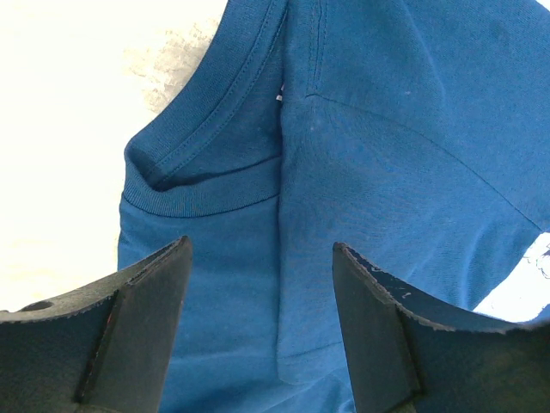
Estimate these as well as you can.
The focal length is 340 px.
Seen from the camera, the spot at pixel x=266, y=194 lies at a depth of 192 millimeters.
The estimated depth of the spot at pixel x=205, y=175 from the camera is 182 millimeters.
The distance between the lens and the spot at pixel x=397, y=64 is 176 millimeters.
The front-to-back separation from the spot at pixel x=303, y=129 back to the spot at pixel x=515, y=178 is 48 millimeters.
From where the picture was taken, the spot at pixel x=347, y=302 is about 121 millimeters away.
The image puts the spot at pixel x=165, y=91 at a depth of 162 millimeters.
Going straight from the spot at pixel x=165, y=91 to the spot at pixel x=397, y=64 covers 120 millimeters.
